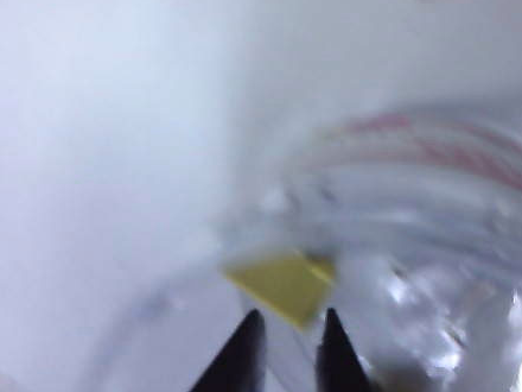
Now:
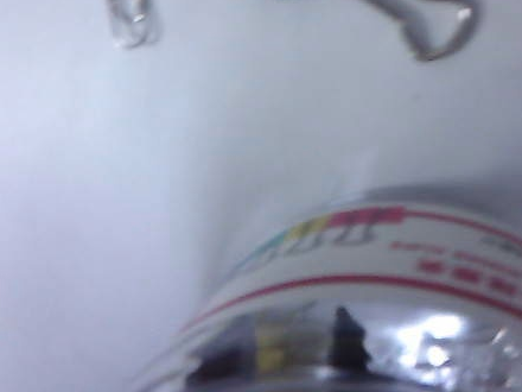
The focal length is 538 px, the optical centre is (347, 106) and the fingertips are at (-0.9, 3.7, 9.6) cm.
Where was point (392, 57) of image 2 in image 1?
out of view
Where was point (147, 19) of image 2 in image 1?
out of view
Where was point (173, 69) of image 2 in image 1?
[199, 3]
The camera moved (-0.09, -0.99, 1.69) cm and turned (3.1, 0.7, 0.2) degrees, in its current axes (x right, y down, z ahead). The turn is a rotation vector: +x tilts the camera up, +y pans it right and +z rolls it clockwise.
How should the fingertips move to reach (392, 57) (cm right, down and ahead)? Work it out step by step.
In image 1: out of view, so can't triangulate
Depth ≈ 10.8 cm
Right of the camera = (x - centre x) · depth / focal length = (392 - 347) · 10.8 / 538 = 0.9 cm
Down from the camera = (y - centre y) · depth / focal length = (57 - 106) · 10.8 / 538 = -1.0 cm
Offset = (right, down, depth) - fingertips = (0.9, -1.0, 10.8) - (-0.9, 3.7, 9.6) = (1.8, -4.7, 1.2) cm
Would the fingertips close on that exact spot? no
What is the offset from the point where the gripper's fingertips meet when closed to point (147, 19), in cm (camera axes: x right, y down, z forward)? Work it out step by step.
In image 1: out of view, so can't triangulate
Depth ≈ 11.8 cm
Right of the camera = (x - centre x) · depth / focal length = (147 - 347) · 11.8 / 538 = -4.4 cm
Down from the camera = (y - centre y) · depth / focal length = (19 - 106) · 11.8 / 538 = -1.9 cm
Offset = (right, down, depth) - fingertips = (-4.4, -1.9, 11.8) - (-0.9, 3.7, 9.6) = (-3.5, -5.6, 2.2) cm
Would the fingertips close on that exact spot? no
